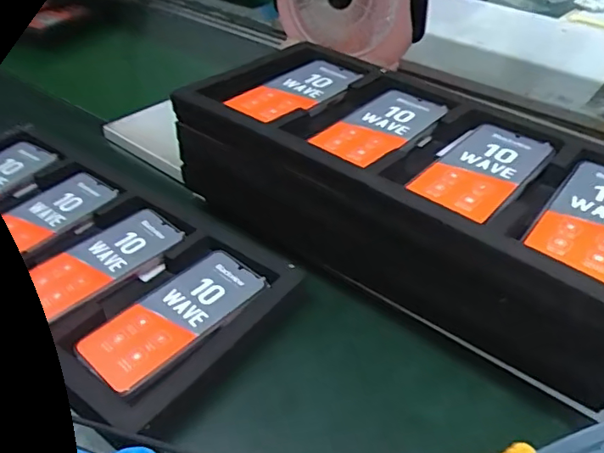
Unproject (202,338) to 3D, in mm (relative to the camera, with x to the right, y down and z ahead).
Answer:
(-89, 101, 487)

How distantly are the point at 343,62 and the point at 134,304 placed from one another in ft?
1.260

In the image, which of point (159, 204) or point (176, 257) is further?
point (159, 204)

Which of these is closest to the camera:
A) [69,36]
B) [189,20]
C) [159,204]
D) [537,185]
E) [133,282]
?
[537,185]

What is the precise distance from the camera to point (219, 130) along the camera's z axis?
0.555 meters

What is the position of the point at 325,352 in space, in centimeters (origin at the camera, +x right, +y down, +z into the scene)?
(2.2, 11.8, 51.0)

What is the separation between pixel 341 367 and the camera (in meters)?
0.502

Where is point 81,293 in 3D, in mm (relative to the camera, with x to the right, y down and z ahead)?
(-214, 64, 528)

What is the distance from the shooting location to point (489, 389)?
1.549 ft

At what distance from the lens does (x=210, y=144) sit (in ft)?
1.885

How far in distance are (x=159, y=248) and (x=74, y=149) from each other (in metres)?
0.228

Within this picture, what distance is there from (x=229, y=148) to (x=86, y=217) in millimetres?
190

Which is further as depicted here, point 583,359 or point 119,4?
point 119,4

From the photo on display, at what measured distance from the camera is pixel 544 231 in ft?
1.417

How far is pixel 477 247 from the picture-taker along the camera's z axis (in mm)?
411

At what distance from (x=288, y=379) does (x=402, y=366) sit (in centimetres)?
10.5

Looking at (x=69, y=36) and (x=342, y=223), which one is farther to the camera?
(x=69, y=36)

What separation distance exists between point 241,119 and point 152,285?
0.188 m

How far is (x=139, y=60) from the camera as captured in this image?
3.625 ft

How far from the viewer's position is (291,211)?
55.2 cm

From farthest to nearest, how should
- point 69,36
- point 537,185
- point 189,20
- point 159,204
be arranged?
1. point 189,20
2. point 69,36
3. point 159,204
4. point 537,185

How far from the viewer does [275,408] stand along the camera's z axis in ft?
1.510

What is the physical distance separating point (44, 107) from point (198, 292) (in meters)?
0.451
